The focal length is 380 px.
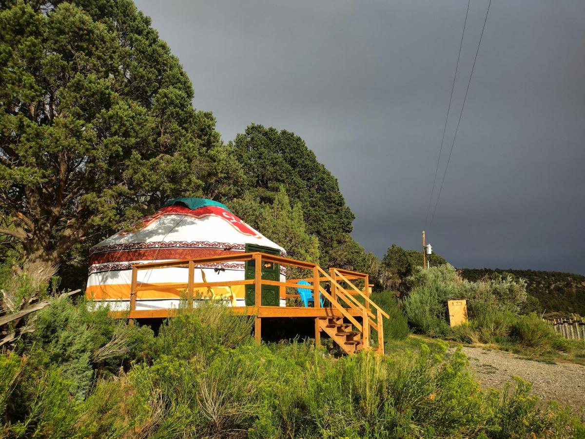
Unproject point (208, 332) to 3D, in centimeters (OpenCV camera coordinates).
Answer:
(-91, 122, 409)

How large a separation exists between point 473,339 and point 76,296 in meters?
11.4

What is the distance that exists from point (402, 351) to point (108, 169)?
7147 millimetres

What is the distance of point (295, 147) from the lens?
21719mm

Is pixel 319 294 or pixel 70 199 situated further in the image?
pixel 70 199

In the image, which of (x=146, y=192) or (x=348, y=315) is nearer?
(x=348, y=315)

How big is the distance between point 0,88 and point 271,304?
7353 millimetres

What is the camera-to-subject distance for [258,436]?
8.25 feet

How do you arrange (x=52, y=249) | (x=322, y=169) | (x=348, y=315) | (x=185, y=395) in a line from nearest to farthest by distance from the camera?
(x=185, y=395) < (x=348, y=315) < (x=52, y=249) < (x=322, y=169)

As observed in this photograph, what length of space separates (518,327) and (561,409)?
8099 mm

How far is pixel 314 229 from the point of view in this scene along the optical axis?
68.2 ft

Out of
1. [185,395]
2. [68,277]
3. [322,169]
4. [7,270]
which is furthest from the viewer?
[322,169]

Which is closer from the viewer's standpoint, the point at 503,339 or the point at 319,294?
the point at 319,294

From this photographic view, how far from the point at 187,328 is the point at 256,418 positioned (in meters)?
1.56

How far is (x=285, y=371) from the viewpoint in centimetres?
336

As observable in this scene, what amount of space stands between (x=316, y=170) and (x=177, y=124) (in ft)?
43.7

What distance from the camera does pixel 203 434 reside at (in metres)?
2.79

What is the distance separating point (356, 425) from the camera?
2395mm

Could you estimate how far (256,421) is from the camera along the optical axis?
2.46 m

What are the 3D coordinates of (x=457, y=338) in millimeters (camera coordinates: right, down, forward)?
(4370, 3153, 10016)

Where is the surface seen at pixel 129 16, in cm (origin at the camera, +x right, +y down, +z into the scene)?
(-469, -584, 1085)

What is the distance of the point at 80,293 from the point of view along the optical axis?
464 inches

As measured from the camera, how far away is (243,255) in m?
5.39
